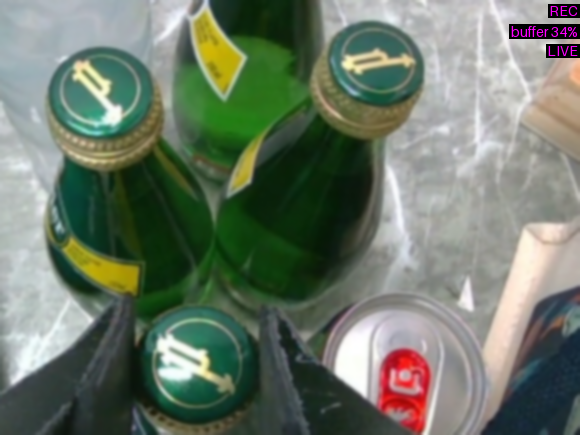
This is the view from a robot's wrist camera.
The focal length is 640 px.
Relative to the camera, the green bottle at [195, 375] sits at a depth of 0.129 m.
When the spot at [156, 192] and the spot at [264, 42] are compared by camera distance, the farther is the spot at [264, 42].
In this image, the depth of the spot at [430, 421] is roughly 0.190 m.
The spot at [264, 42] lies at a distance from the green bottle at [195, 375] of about 0.148 m.
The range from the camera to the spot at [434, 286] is 0.348 m.
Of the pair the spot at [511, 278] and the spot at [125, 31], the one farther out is the spot at [511, 278].
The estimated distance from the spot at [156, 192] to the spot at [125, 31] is 0.062 m.
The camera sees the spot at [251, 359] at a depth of 0.134 m.
